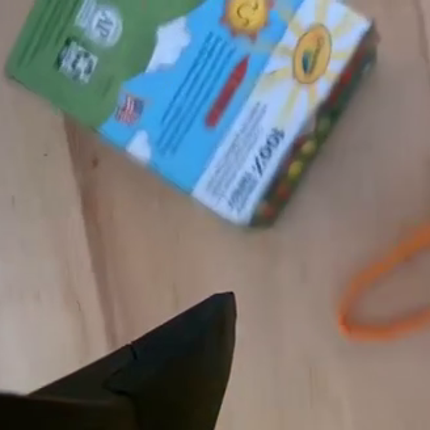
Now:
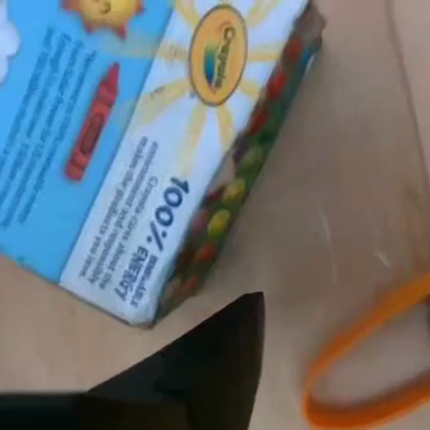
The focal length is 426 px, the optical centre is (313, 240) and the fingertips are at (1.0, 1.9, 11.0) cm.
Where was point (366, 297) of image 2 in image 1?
[392, 237]
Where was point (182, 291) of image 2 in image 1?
[267, 214]
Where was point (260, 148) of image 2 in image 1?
[329, 121]
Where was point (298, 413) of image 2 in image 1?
[334, 325]
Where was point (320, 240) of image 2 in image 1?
[363, 192]
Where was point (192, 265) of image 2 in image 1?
[274, 196]
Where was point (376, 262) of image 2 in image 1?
[402, 211]
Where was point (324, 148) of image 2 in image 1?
[371, 127]
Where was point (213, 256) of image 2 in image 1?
[287, 194]
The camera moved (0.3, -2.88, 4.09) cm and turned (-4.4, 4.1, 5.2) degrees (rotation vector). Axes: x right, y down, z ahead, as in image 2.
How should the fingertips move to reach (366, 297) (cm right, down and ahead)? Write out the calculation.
In image 1: (392, 237)
Lens distortion: small
With the camera's turn undone = (392, 237) rotated by (4.4, -4.1, -5.2) degrees = (359, 199)
Shift in y = 199 − 297 = -98 px
Pixels from centre = 199 − 240 = -41 px
Depth = (focal length × move down − pixels from centre × move ahead) ÷ shift = (426 × (-2.88) − (-41) × 4.09) ÷ (-98) = (-1226.88 − (-167.69)) ÷ (-98) = -1059.19 ÷ (-98) = 10.8 cm
Right of the camera = (x − centre x) × depth ÷ focal length = (366 − 313) × 10.8 ÷ 426 = 1.3 cm
Down from the camera = (y − centre y) × depth ÷ focal length = (297 − 240) × 10.8 ÷ 426 = 1.4 cm
Offset = (right, down, depth) − fingertips = (1.3, 1.4, 10.8) − (1.0, 1.9, 11.0) = (0.3, -0.5, -0.2) cm
Between the fingers? yes
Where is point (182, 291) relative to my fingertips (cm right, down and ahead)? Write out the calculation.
In image 1: (267, 214)
Lens distortion: small
With the camera's turn undone = (267, 214) rotated by (4.4, -4.1, -5.2) degrees = (232, 186)
Shift in y = 186 − 291 = -105 px
Pixels from centre = 186 − 240 = -54 px
Depth = (focal length × move down − pixels from centre × move ahead) ÷ shift = (426 × (-2.88) − (-54) × 4.09) ÷ (-105) = (-1226.88 − (-220.86)) ÷ (-105) = -1006.02 ÷ (-105) = 9.6 cm
Right of the camera = (x − centre x) × depth ÷ focal length = (182 − 313) × 9.6 ÷ 426 = -3.0 cm
Down from the camera = (y − centre y) × depth ÷ focal length = (291 − 240) × 9.6 ÷ 426 = 1.1 cm
Offset = (right, down, depth) − fingertips = (-3.0, 1.1, 9.6) − (1.0, 1.9, 11.0) = (-4.0, -0.8, -1.4) cm
Between the fingers? maybe
